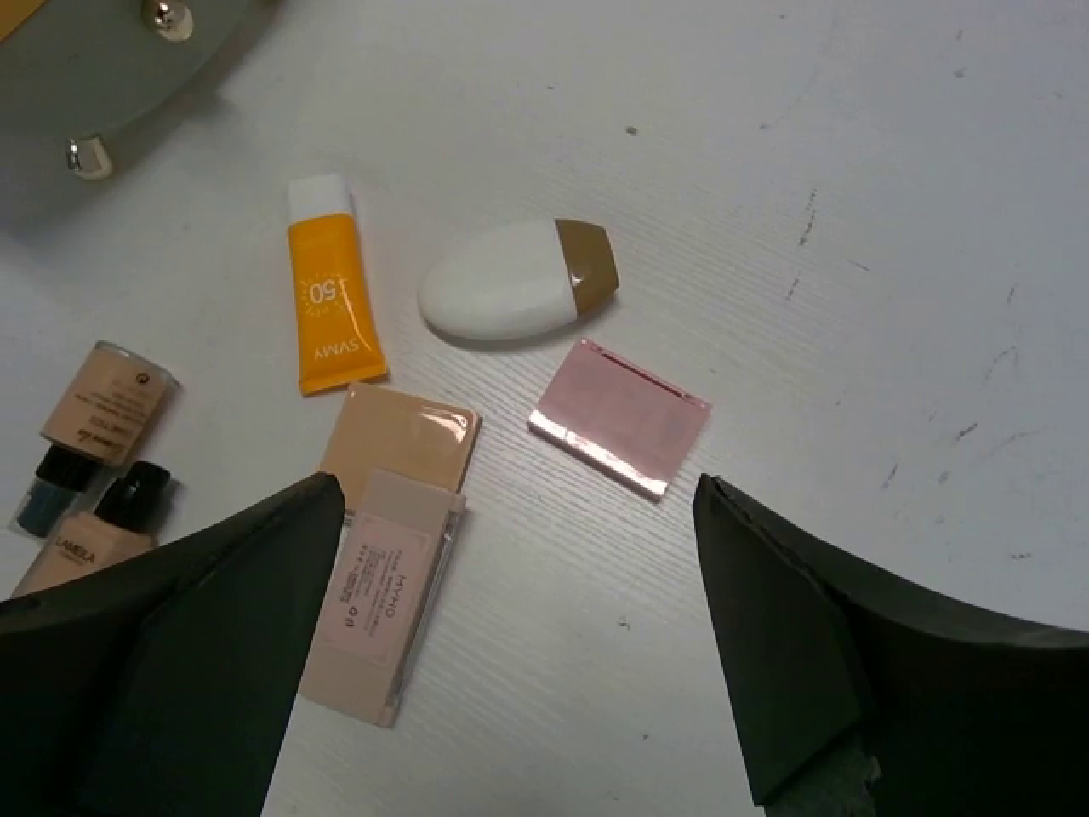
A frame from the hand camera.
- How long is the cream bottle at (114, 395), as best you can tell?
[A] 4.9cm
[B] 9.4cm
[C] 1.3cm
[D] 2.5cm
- B
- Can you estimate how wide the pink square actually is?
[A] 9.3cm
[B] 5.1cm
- B
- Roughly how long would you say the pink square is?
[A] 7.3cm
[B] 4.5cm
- A
